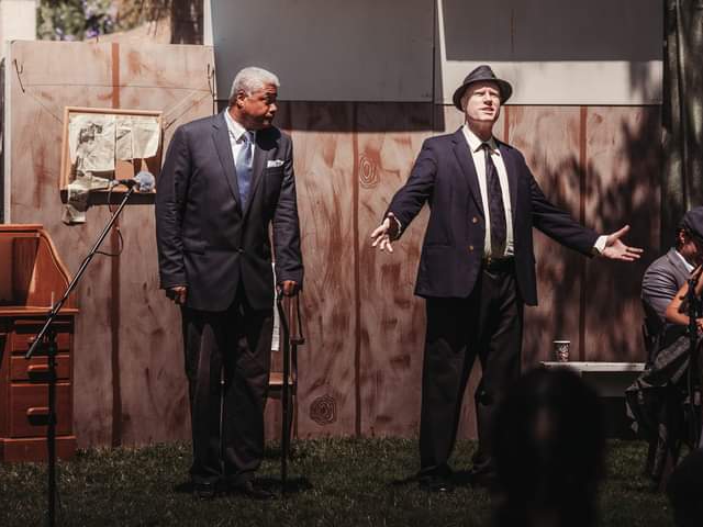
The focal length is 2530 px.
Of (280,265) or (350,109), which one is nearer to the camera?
(280,265)

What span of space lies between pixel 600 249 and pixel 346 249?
2971mm

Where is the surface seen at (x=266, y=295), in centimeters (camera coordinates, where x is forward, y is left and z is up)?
(1207, 41, -15)

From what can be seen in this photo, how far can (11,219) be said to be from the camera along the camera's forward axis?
14624mm

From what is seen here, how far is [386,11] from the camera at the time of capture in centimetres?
1533

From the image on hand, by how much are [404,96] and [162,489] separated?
153 inches

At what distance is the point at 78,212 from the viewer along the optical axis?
14.7 m

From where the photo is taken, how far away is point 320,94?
15217 millimetres

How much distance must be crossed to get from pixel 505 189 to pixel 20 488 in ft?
9.19

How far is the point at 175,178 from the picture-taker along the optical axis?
12.1m

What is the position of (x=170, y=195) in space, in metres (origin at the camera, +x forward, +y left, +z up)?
(12.00, 0.86, 0.32)

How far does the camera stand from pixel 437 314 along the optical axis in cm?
1249

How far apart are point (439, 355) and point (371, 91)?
315 centimetres

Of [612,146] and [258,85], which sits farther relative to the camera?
[612,146]

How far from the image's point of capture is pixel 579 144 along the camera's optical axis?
1554 centimetres

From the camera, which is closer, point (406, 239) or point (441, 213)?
point (441, 213)

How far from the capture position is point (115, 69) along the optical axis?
1471 cm

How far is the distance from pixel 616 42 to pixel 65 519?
6047 mm

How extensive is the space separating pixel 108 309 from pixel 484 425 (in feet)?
10.7

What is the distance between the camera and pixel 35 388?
1404 cm

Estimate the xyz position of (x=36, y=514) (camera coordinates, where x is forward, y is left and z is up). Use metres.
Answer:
(11.09, 1.38, -1.10)
